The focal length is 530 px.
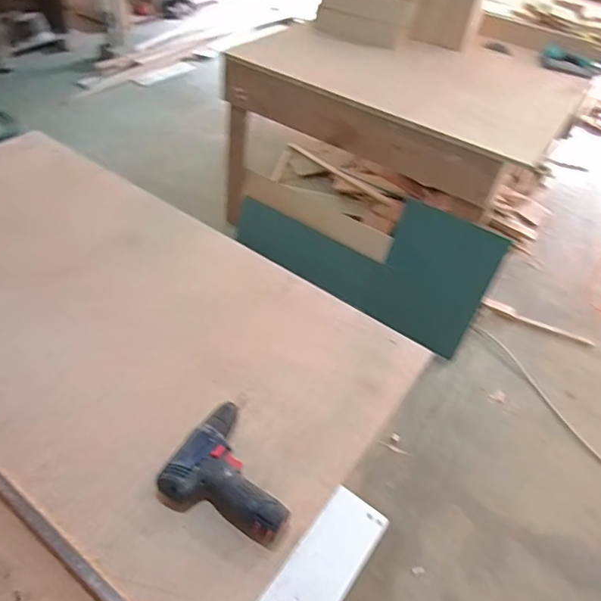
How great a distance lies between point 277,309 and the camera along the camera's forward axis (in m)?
1.05

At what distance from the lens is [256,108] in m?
1.96

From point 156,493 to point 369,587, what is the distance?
94.3 centimetres

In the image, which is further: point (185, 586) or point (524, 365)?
point (524, 365)

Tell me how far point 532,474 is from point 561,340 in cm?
68.8

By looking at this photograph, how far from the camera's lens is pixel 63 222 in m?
1.20

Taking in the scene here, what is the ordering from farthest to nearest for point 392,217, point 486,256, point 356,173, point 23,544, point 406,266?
point 356,173
point 392,217
point 406,266
point 486,256
point 23,544

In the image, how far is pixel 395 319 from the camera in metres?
2.12

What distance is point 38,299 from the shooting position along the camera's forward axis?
1.00 metres

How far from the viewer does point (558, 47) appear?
7.378 ft

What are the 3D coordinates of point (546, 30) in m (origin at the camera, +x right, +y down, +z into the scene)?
(1.024, -1.126, 2.236)

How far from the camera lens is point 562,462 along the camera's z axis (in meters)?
1.82

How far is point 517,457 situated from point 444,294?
0.61 metres

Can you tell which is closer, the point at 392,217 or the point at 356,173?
the point at 392,217

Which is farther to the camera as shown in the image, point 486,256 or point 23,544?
point 486,256

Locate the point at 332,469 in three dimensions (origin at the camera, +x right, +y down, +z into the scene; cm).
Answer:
(5.0, 26.5, 83.4)

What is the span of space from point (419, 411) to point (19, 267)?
4.465ft

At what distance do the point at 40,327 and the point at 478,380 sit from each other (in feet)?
5.17

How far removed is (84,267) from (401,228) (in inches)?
51.90

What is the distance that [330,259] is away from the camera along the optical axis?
2.25 m

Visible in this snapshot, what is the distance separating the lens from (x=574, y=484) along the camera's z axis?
5.773ft

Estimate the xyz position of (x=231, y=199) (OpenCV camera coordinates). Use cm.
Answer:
(-30.5, -44.4, 229.0)

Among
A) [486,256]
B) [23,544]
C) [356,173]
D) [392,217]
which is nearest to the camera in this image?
[23,544]
